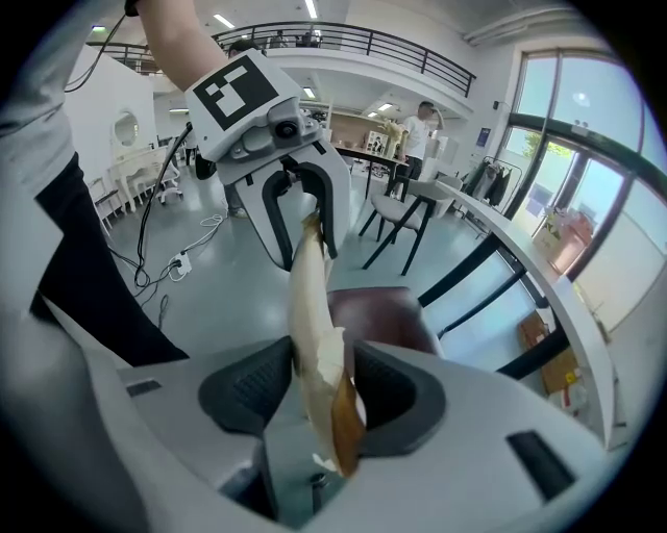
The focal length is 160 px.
* **distance camera to the spot at x=217, y=238:** 117 cm
* **farthest of the spot at x=215, y=145 and the spot at x=217, y=262:** The spot at x=217, y=262
* **front-most of the spot at x=460, y=248, the spot at x=416, y=184:** The spot at x=416, y=184
* **the spot at x=458, y=332 camera distance:** 87 cm
* **estimated depth of the spot at x=276, y=238:** 13 cm
* **the spot at x=458, y=332–the spot at x=460, y=248 distance:** 143 cm
